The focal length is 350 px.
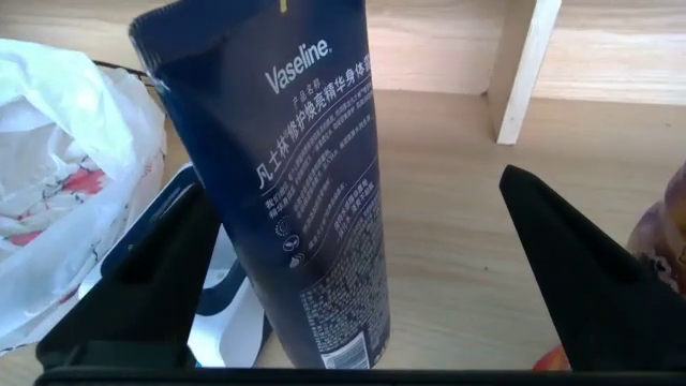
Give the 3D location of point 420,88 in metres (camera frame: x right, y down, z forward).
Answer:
(0.100, -0.135, 0.457)

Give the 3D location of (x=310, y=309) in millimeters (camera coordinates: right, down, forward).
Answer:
(-11, 38, 114)

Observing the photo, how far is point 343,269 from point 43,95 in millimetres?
390

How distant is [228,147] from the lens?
6.9 cm

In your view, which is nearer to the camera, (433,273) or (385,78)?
(433,273)

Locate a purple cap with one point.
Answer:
(660,237)

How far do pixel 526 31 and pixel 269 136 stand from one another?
0.30 metres

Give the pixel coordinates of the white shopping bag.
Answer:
(63, 214)

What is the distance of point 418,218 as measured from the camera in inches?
11.54

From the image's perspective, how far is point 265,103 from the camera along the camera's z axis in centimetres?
7.2

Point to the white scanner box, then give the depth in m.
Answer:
(230, 322), 0.165 m

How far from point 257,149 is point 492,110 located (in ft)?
1.23

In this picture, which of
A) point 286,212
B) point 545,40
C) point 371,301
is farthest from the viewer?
point 545,40

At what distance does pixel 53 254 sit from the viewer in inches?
9.40

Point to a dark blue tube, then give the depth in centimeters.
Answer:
[311, 214], 9.6 centimeters

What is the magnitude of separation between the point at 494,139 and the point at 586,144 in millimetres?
85

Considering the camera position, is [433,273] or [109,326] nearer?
[109,326]

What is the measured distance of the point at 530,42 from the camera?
29.0cm

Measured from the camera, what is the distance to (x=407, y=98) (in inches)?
17.34

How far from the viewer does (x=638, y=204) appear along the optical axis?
28.6cm

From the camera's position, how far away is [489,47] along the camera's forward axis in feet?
1.33
